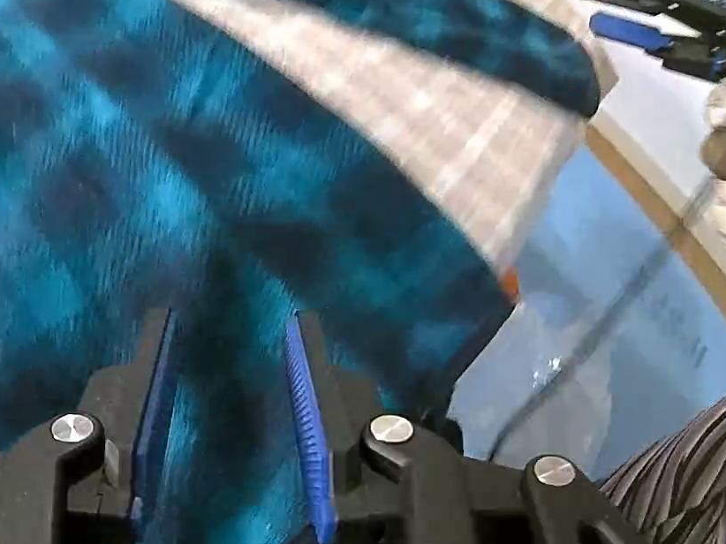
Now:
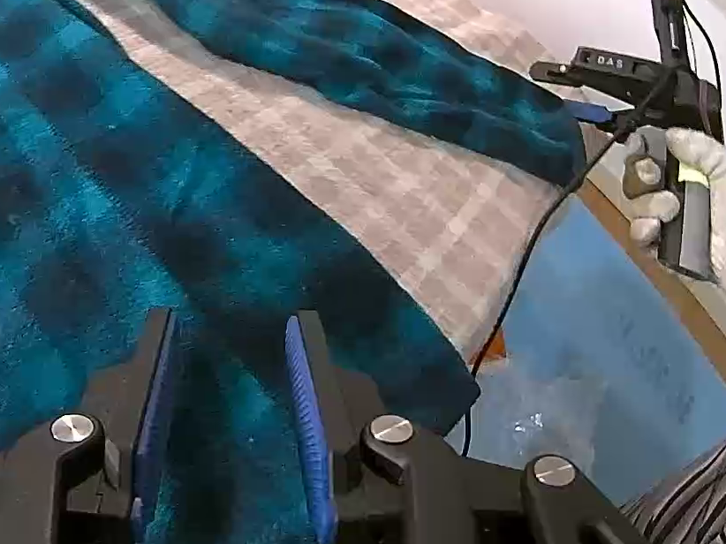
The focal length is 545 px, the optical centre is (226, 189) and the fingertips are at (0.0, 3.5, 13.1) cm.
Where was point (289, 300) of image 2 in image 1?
[312, 205]
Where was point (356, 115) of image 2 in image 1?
[367, 35]
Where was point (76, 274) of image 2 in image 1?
[84, 180]
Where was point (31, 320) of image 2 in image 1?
[36, 234]
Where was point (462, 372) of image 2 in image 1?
[494, 284]
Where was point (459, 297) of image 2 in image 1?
[485, 212]
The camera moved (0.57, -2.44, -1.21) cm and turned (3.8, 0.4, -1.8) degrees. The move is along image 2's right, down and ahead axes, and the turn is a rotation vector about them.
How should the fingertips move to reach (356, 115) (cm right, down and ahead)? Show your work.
Same point in image 1: (367, 35)
Lens distortion: too large to triangulate
Estimated depth ≈ 34.8 cm
Right of the camera ≈ 8.5 cm
Down from the camera ≈ -4.9 cm
From the fingertips = (right, down, depth) - fingertips = (8.5, -4.9, 34.8) - (0.0, 3.5, 13.1) = (8.5, -8.4, 21.7) cm
Would the fingertips close on that exact spot? no
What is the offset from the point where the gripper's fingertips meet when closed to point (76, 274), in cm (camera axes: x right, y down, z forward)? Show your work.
Same point in image 1: (84, 180)
Lens distortion: small
Without the rotation = (84, 180) rotated by (-3.8, -0.4, 1.8) degrees = (80, 212)
Shift in y = 212 - 274 = -62 px
Pixels from centre = 212 - 189 = 23 px
Depth = (focal length × move down - pixels from centre × move ahead) / shift = (545 × (-2.44) - 23 × (-1.21)) / (-62) = (-1329.8 - (-27.83)) / (-62) = -1301.97 / (-62) = 21.0 cm
Right of the camera ≈ -6.0 cm
Down from the camera ≈ 3.4 cm
From the fingertips = (right, down, depth) - fingertips = (-6.0, 3.4, 21.0) - (0.0, 3.5, 13.1) = (-6.0, -0.1, 7.9) cm
Would the fingertips close on that exact spot? no
